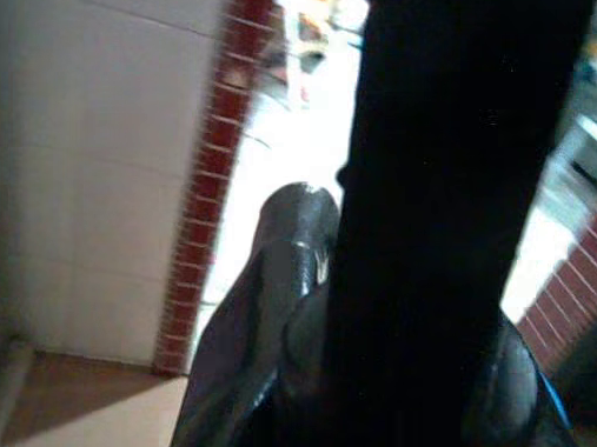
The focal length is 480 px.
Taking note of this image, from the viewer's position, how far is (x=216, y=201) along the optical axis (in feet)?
2.466

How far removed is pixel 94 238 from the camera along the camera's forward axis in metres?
0.802

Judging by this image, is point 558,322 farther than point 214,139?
Yes

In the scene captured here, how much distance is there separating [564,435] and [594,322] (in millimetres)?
1121

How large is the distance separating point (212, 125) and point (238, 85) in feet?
0.236

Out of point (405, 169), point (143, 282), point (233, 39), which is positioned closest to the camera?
point (405, 169)

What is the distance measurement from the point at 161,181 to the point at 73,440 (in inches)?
19.02

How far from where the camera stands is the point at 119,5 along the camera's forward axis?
0.582 meters

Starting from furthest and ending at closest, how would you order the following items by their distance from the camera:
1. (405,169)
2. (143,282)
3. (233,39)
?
(143,282) > (233,39) > (405,169)

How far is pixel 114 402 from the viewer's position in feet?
2.977

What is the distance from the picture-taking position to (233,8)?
57.9 centimetres

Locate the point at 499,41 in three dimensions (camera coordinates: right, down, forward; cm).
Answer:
(1.9, -1.7, 4.4)

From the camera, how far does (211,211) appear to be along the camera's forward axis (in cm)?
76.2

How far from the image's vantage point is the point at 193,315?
2.914 ft

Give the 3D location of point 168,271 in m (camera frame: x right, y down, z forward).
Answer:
(-0.223, 0.081, 0.834)

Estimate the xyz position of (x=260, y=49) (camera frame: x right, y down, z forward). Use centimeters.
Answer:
(-4.9, -22.6, 60.9)

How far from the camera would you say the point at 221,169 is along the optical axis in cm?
71.7

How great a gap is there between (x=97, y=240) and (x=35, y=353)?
0.307 meters

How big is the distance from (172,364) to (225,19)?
67.0 cm

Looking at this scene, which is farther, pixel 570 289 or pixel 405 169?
pixel 570 289

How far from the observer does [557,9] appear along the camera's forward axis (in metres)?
0.042

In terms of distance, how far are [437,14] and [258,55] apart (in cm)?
60.8
